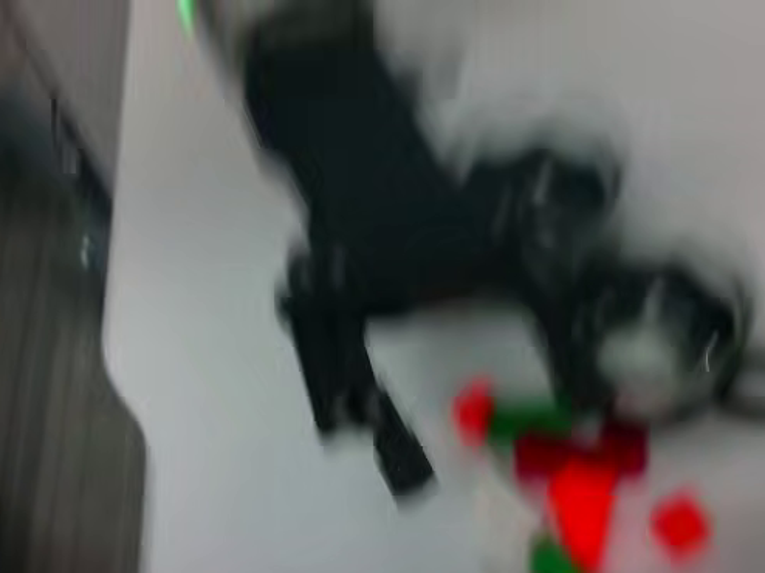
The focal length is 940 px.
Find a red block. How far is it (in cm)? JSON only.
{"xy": [680, 527], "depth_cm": 34.3}
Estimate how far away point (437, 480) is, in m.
0.377
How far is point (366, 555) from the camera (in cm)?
36.7
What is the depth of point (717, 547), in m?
0.350
